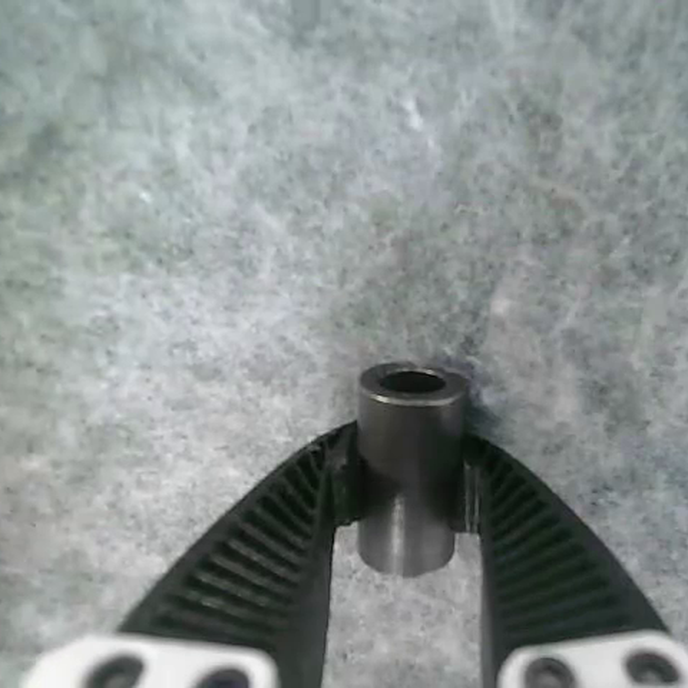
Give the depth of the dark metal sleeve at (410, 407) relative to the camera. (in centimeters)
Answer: 10.5
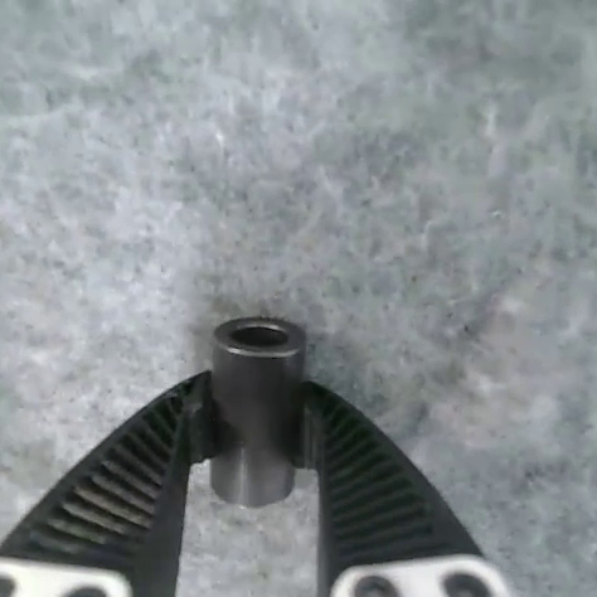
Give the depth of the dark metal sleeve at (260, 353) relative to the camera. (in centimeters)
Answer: 10.5
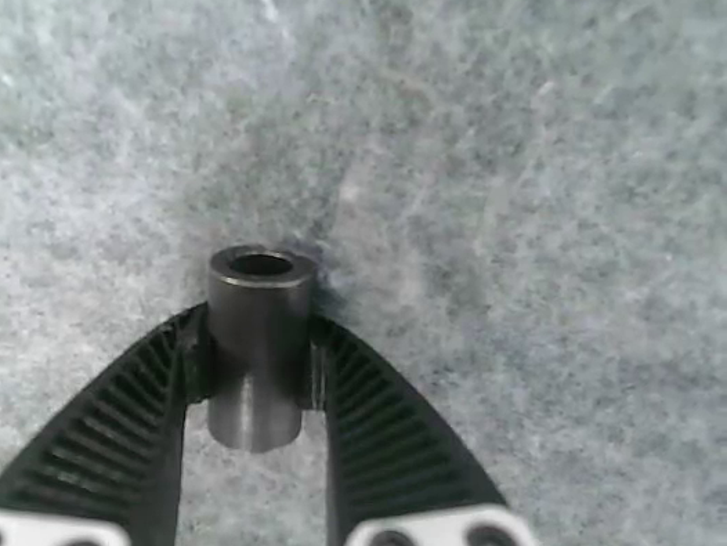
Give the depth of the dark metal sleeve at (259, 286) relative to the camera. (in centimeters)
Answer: 10.5
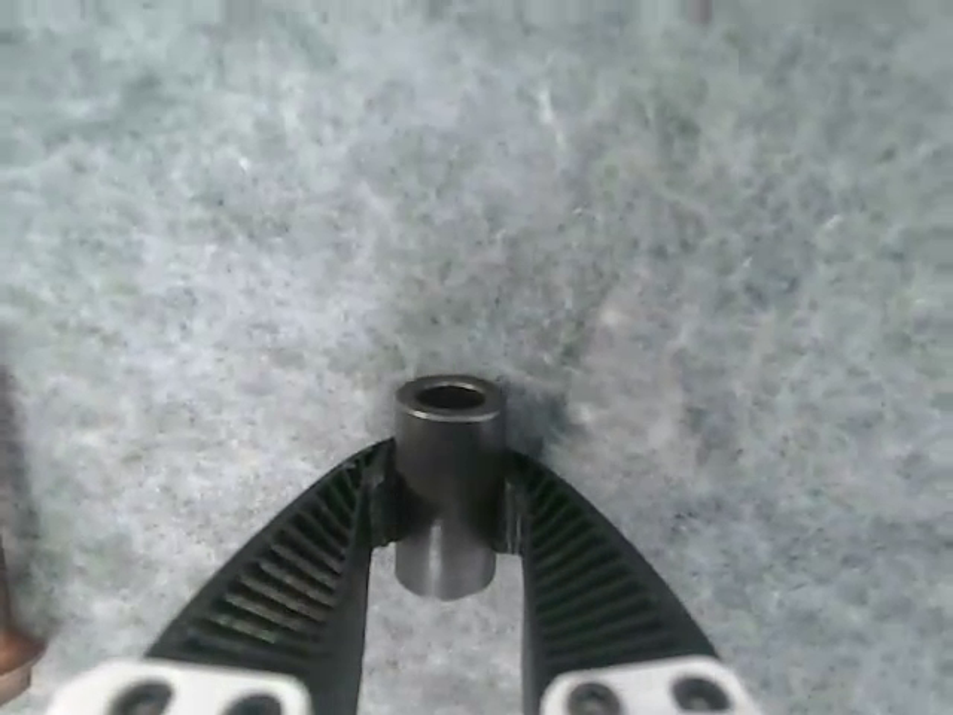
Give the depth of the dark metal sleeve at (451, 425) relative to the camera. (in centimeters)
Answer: 10.5
